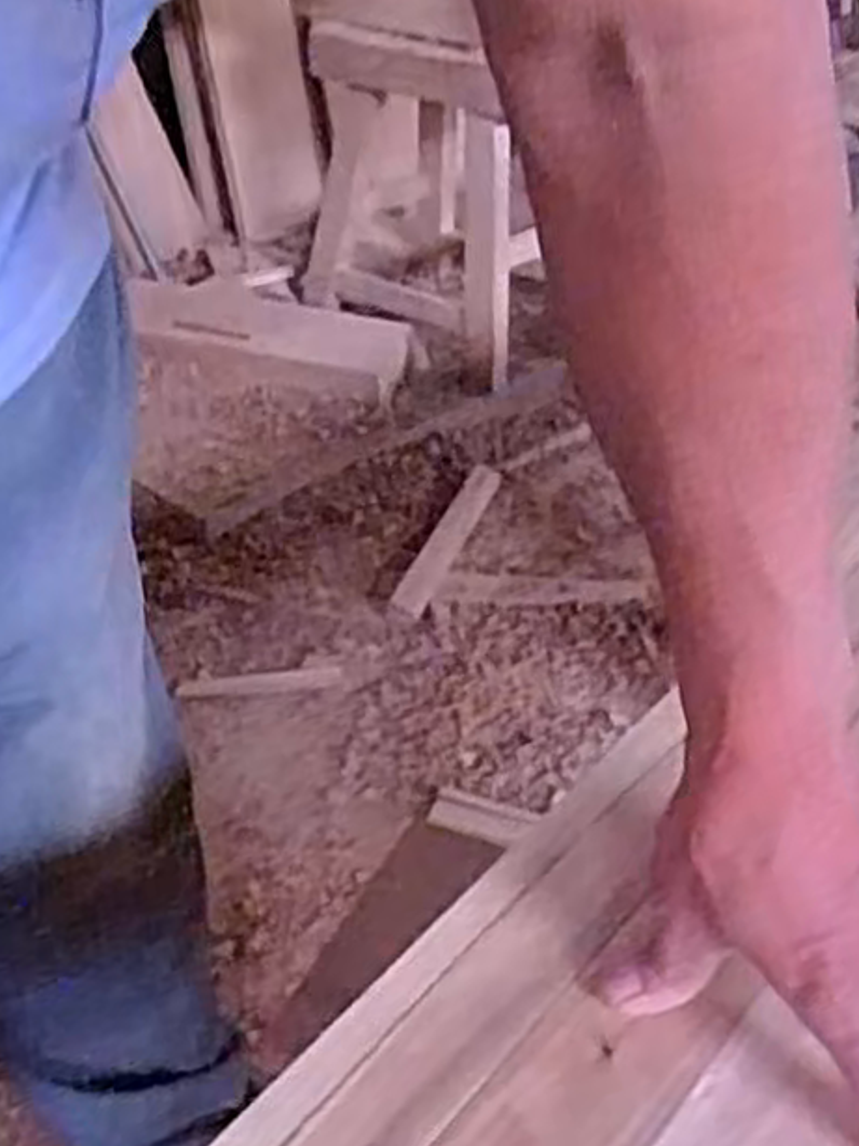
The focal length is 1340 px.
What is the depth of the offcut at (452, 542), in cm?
189.3
